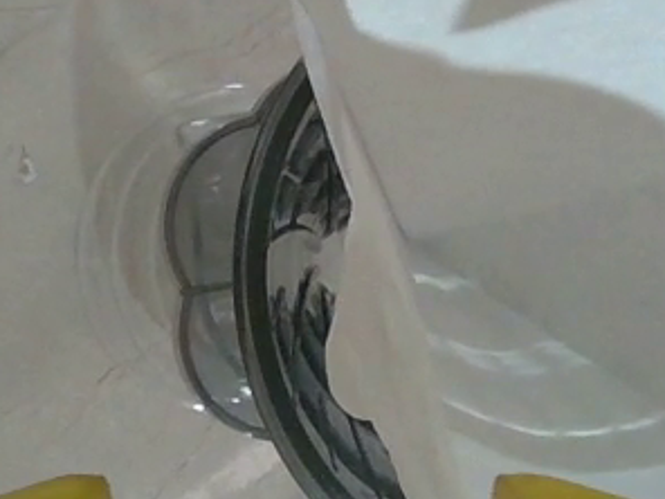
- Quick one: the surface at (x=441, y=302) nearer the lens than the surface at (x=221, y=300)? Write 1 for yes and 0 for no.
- 1
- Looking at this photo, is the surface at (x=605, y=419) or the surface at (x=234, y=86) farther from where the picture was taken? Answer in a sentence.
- The surface at (x=234, y=86) is more distant.
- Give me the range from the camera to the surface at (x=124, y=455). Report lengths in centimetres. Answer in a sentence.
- Its depth is about 29.1 centimetres.
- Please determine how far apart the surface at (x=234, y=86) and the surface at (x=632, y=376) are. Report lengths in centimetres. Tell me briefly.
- 18.9 centimetres or so.
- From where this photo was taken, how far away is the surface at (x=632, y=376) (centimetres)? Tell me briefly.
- Depth: 15.3 centimetres.
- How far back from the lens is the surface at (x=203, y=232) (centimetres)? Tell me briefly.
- 19.7 centimetres.
